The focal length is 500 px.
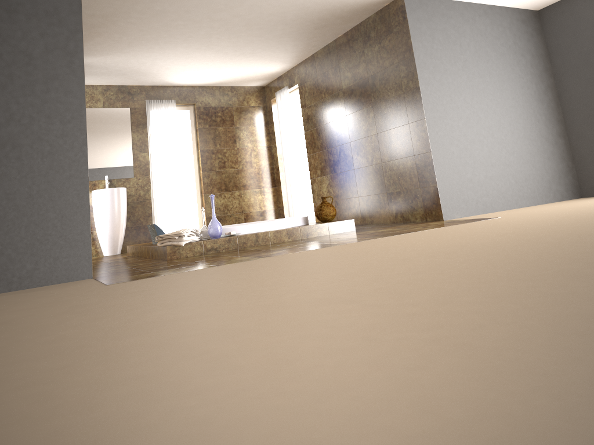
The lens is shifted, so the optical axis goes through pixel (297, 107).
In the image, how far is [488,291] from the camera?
141 cm

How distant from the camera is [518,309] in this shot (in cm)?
117

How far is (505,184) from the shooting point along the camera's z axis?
18.6 feet

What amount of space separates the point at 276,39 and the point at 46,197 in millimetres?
3733

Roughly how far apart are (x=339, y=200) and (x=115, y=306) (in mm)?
4998

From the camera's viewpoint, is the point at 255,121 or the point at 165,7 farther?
the point at 255,121

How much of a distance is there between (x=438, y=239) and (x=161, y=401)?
8.57ft

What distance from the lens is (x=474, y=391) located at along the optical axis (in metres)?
0.73

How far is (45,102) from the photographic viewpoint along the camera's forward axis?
3.65 meters

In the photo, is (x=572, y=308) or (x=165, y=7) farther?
(x=165, y=7)

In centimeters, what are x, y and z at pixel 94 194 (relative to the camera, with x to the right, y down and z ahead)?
(-279, 120, 690)

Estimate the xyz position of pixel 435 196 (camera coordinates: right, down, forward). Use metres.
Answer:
(1.44, 0.92, 5.21)

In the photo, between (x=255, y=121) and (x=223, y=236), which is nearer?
(x=223, y=236)

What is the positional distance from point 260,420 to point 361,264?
1.72 meters

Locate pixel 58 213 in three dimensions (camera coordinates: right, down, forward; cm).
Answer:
(-167, 75, 352)

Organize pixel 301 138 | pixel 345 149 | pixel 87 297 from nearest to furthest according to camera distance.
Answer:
pixel 87 297
pixel 345 149
pixel 301 138

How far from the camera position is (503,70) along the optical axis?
6.11 meters

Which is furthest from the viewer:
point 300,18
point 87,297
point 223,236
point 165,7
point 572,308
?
point 300,18

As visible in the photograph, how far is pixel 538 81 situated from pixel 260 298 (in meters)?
5.68

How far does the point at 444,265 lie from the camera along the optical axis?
6.62 ft

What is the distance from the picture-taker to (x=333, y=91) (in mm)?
6913

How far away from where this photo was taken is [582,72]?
245 inches

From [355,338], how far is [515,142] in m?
5.40
